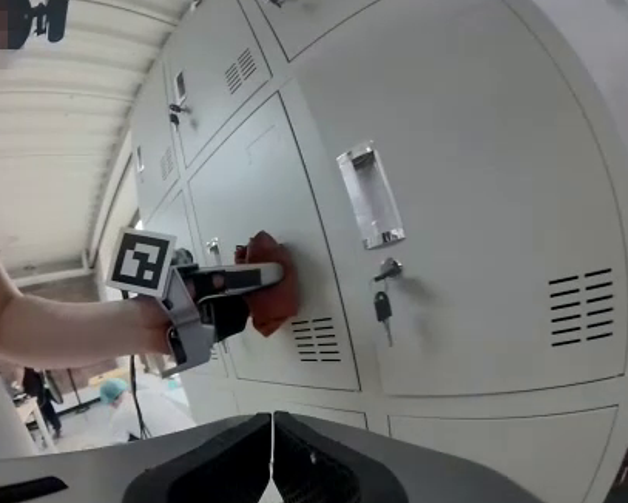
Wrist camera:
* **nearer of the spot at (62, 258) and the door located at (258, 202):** The door located at (258, 202)
